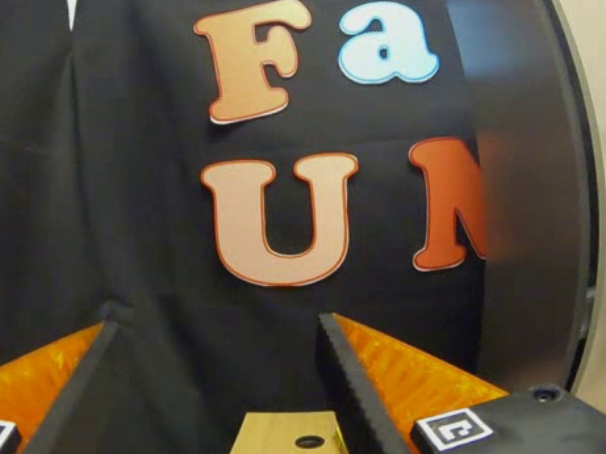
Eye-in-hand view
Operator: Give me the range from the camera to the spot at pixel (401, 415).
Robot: 10.3 centimetres
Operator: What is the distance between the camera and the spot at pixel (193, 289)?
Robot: 94.5 centimetres
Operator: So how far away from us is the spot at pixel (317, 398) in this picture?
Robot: 94.6 centimetres
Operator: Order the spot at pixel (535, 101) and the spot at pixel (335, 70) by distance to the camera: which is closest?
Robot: the spot at pixel (535, 101)
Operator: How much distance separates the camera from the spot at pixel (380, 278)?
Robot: 89.7 centimetres
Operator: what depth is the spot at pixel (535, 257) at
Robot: 54.8 centimetres
